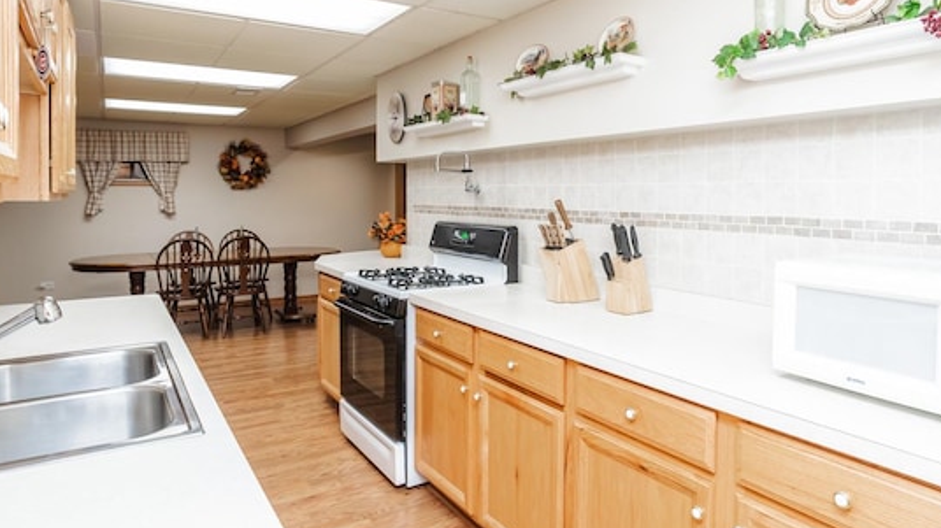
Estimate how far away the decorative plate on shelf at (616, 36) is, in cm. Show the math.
Opposite edges: (598, 40), (635, 40)
Physical size ≈ 13.6 cm
Size in pixels = 635 - 598 = 37 px
Focal length ≈ 600 px
Distance = focal length · physical size / size in pixels = 600 · 13.6 / 37 = 220.5 cm
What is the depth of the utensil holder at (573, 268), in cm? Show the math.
Opposite edges: (575, 239), (574, 303)
Physical size ≈ 25.0 cm
Size in pixels = √((575 - 574)² + (303 - 239)²) = 64 px
Distance = focal length · physical size / size in pixels = 600 · 25.0 / 64 = 234.4 cm
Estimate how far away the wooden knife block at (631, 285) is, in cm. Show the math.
Opposite edges: (631, 259), (630, 315)
Physical size ≈ 19.8 cm
Size in pixels = √((631 - 630)² + (315 - 259)²) = 56 px
Distance = focal length · physical size / size in pixels = 600 · 19.8 / 56 = 212.1 cm
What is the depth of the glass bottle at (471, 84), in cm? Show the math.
Opposite edges: (469, 55), (470, 112)
Physical size ≈ 28.9 cm
Size in pixels = √((470 - 469)² + (112 - 55)²) = 57 px
Distance = focal length · physical size / size in pixels = 600 · 28.9 / 57 = 304.2 cm
